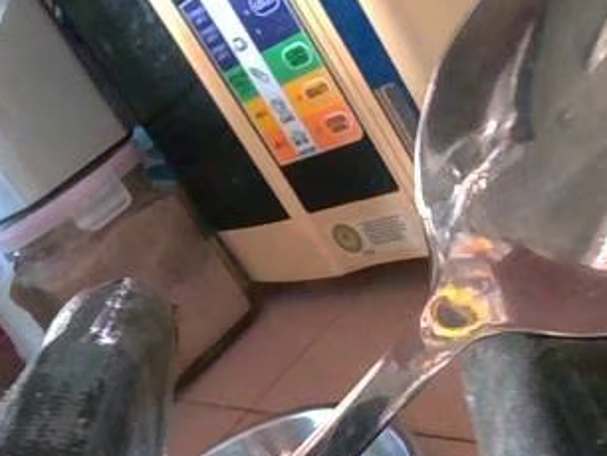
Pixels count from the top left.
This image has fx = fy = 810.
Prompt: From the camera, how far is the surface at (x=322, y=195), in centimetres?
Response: 43.8

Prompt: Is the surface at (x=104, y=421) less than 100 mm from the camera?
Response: yep

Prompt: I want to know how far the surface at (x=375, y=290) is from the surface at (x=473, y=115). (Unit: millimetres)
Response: 363

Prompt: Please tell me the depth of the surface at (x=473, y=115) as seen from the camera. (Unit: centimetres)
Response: 12.1

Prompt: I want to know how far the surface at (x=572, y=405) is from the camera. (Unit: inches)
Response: 2.8

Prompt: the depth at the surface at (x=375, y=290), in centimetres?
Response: 48.0

